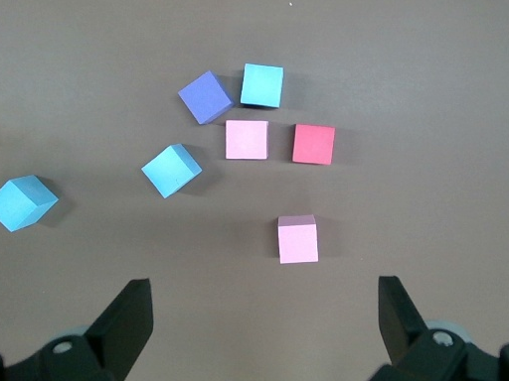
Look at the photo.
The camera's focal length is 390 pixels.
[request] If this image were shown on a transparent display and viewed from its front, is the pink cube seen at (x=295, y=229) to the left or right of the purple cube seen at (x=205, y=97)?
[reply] right
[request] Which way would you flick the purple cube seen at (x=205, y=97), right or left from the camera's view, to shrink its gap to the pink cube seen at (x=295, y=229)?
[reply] right
